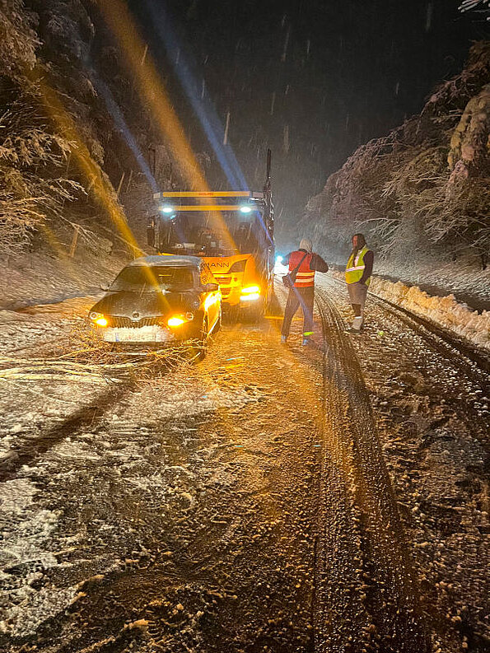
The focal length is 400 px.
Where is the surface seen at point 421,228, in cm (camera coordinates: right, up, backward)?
(1063, 591, -2409)

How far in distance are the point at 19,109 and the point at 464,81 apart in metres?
15.0

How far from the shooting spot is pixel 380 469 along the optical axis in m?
3.20

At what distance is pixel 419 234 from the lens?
83.7ft

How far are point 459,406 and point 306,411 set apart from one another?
178cm

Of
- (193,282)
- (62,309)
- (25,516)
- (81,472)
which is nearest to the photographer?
(25,516)

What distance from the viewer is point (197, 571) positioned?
7.08 ft

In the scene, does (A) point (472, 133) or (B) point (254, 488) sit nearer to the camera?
(B) point (254, 488)

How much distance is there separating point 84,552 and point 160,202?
939 cm

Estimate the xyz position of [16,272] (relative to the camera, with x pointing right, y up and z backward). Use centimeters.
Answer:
(-789, 187, -1377)

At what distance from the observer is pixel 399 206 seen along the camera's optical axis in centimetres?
2778

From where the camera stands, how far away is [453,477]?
3.12 meters

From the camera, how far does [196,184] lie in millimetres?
35281

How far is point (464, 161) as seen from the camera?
12672 millimetres

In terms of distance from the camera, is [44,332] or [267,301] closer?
[44,332]

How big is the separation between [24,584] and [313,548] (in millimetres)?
1552

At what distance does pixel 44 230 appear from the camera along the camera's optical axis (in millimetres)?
17016

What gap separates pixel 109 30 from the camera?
24.0 m

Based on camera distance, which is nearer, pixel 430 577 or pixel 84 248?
pixel 430 577

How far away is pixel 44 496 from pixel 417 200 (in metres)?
19.0

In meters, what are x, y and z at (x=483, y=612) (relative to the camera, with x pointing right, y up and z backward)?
(1.16, -1.39, -1.95)

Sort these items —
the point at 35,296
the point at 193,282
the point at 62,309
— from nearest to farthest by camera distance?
the point at 193,282, the point at 62,309, the point at 35,296

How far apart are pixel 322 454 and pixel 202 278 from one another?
16.2 ft
